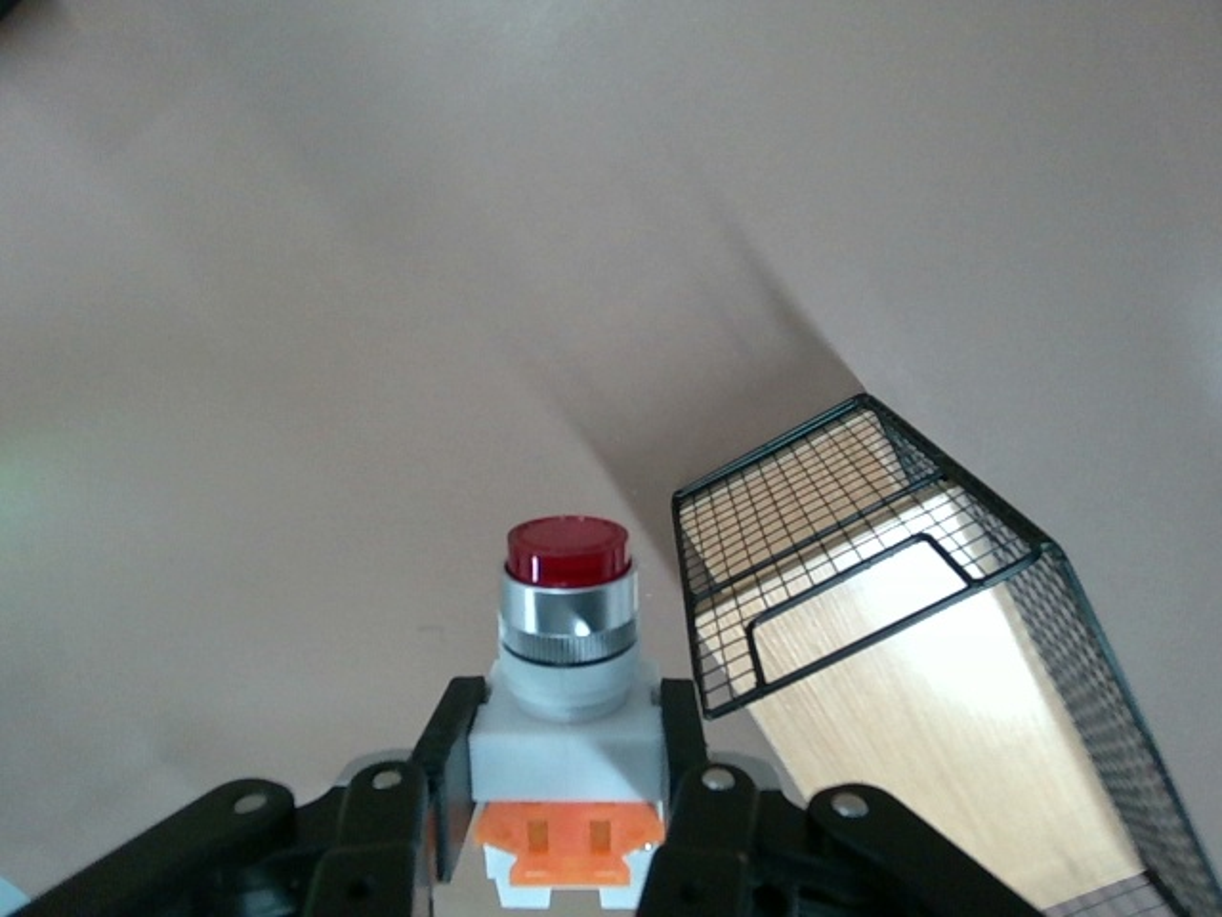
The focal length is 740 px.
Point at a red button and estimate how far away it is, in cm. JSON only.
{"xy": [558, 553], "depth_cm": 13.5}
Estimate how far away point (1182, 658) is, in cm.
57.1
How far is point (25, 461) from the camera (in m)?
0.55
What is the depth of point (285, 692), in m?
0.61
